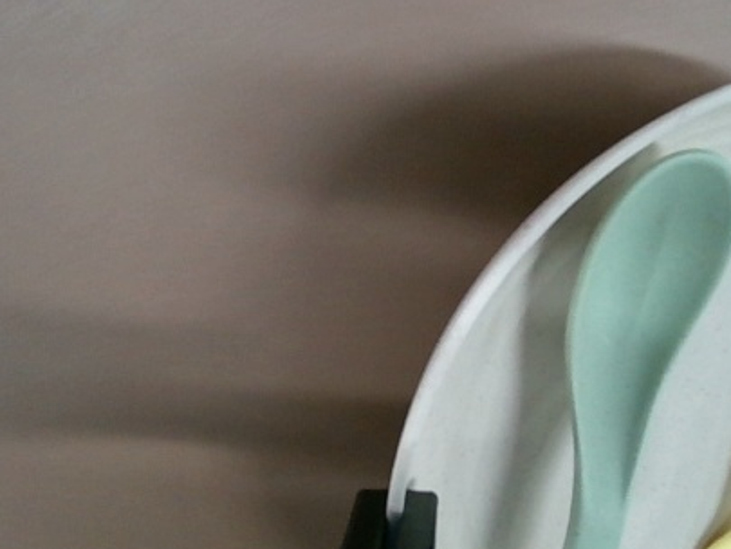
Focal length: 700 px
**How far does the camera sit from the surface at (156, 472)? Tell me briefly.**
The depth of the surface at (156, 472) is 20.9 cm.

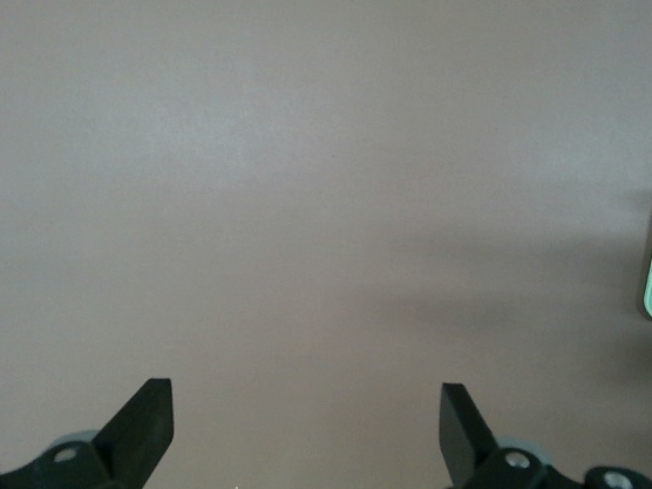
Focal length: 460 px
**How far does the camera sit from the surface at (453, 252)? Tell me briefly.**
The depth of the surface at (453, 252) is 62.1 cm.

